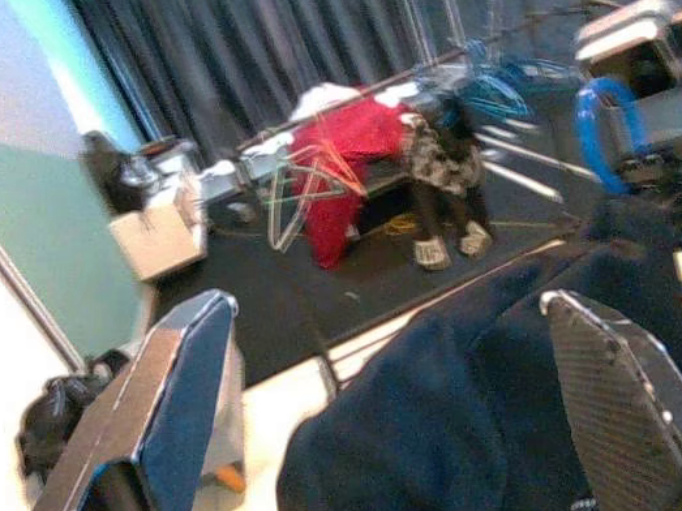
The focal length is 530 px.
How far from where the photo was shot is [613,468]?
3.33 inches

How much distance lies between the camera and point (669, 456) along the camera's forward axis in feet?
0.231

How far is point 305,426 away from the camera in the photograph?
0.884 ft

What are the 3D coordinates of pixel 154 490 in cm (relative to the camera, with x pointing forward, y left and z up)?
(7.1, 2.5, -3.1)

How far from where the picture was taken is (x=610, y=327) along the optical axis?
0.292ft

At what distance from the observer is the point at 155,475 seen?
0.233ft

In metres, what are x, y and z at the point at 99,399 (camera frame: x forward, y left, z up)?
(0.077, 0.035, -0.021)

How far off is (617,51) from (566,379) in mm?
242

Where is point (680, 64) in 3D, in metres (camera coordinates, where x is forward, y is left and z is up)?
(0.271, -0.177, 0.100)

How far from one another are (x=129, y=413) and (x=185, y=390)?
1.0 centimetres

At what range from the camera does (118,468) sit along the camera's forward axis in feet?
0.220

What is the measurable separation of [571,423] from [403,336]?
0.167 meters

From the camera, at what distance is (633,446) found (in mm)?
79

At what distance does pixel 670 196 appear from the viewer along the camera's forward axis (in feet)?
0.926

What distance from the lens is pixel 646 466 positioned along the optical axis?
0.247 ft
